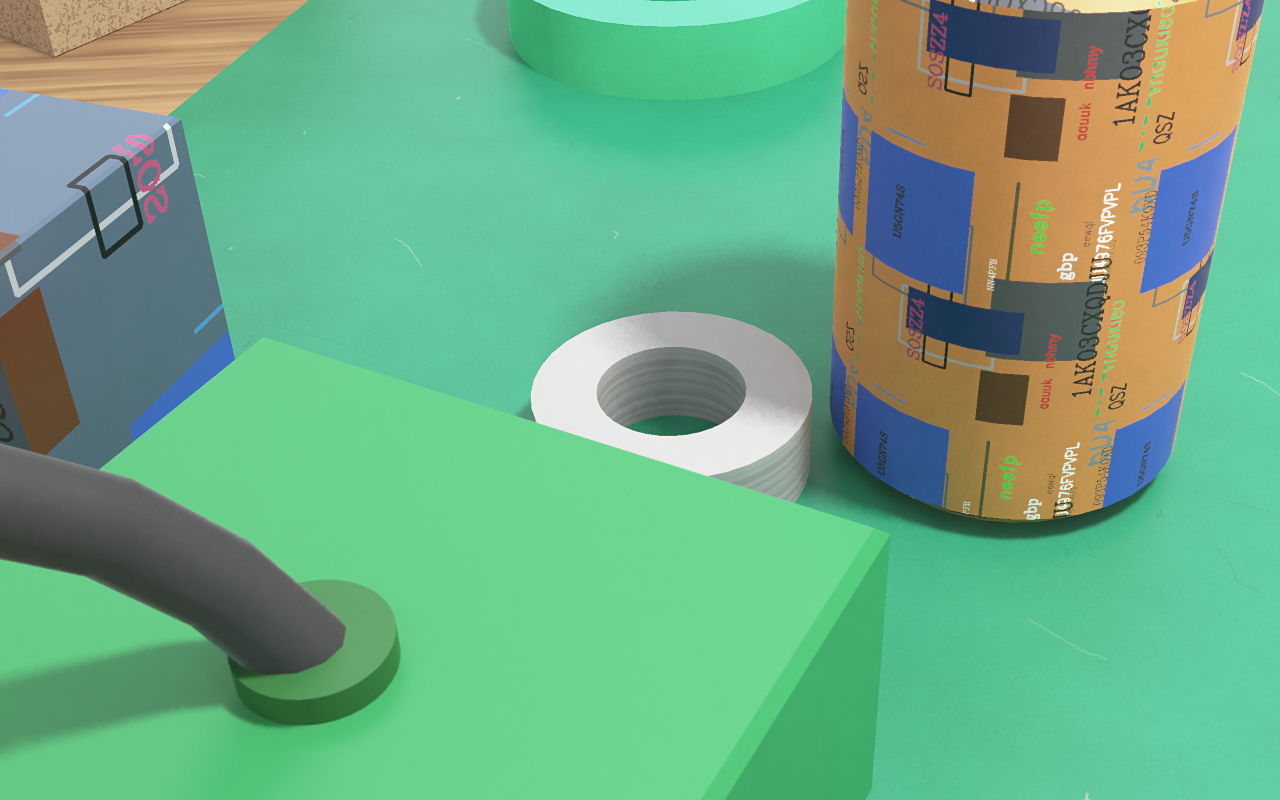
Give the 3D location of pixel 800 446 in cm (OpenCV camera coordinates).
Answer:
(3.3, 1.0, 34.3)

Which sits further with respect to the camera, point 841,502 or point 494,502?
point 841,502

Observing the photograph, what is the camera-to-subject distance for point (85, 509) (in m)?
0.20

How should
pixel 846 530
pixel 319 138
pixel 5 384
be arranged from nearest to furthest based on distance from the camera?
pixel 846 530
pixel 5 384
pixel 319 138

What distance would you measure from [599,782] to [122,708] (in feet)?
0.22

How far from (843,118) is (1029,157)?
0.154ft

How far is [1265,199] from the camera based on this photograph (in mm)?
443

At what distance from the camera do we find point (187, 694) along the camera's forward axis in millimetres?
226

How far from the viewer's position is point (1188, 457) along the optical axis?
357 mm

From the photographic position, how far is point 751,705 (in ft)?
0.72

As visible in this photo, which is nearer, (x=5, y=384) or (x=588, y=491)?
(x=588, y=491)

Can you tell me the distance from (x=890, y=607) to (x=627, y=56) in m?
0.23

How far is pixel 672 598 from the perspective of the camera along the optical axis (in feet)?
0.78

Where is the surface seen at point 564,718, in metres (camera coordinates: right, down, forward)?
(-0.010, 0.042, 0.220)

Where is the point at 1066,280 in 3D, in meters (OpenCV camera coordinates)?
(0.077, -0.022, 0.299)

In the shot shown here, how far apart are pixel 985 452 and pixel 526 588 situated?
0.12 metres

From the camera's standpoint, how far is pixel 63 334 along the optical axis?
0.32 meters

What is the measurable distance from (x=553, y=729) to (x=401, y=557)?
42 mm

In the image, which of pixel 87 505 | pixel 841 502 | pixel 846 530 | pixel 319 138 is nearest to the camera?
pixel 87 505

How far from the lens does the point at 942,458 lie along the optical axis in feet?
1.08

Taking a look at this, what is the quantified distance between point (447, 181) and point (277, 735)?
26.9cm

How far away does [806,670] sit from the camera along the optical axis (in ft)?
0.75
